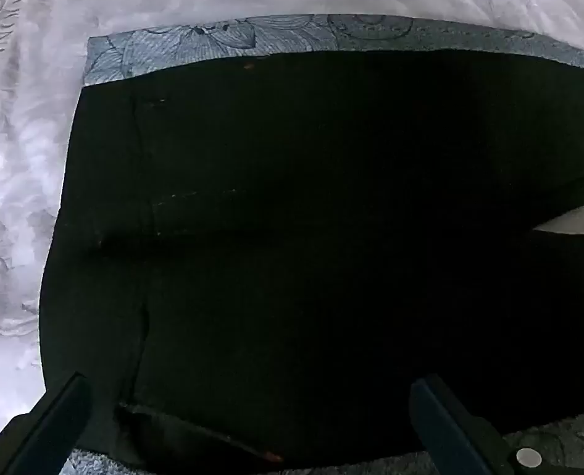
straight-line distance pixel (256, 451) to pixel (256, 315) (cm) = 7.3
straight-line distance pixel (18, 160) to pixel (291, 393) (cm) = 27.7
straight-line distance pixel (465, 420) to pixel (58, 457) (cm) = 10.6
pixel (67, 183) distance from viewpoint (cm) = 24.1
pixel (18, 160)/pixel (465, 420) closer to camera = pixel (465, 420)
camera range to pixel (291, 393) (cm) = 18.6
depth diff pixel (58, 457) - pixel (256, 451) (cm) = -9.8
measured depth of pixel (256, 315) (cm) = 20.3
